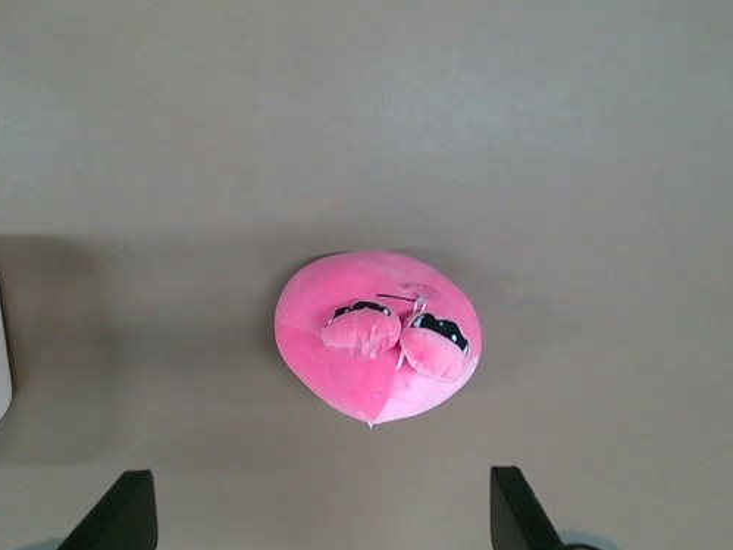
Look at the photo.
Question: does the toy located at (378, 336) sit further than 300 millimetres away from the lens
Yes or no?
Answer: Yes.

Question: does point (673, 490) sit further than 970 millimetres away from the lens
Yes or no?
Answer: No.

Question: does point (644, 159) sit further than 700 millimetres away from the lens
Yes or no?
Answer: No.

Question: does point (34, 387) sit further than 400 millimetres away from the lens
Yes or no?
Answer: Yes.

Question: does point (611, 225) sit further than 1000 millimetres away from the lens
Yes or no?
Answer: No.

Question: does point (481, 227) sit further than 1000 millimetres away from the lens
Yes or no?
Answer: No.

